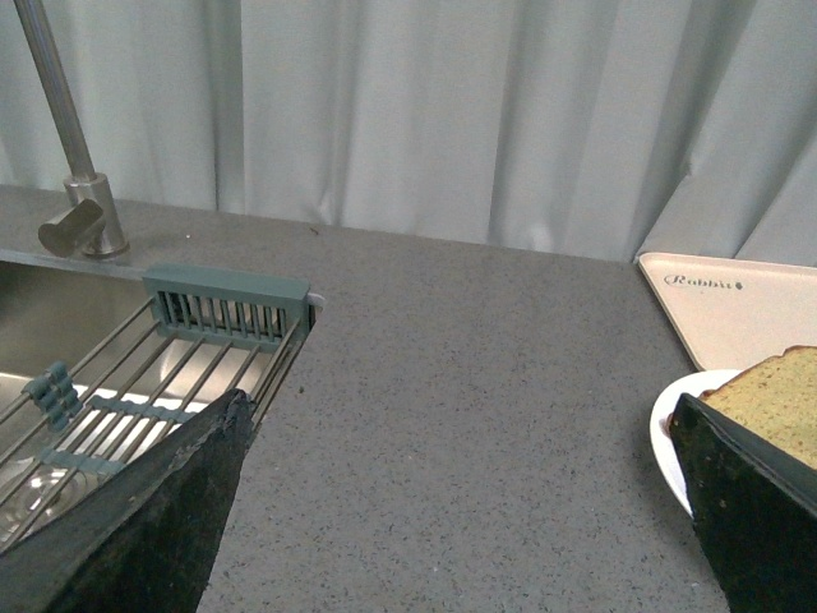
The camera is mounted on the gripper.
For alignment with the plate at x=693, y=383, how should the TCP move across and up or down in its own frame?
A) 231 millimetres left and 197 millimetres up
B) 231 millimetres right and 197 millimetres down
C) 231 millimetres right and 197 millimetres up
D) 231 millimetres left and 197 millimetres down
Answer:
B
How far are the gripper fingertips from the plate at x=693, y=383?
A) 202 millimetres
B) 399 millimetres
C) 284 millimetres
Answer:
B
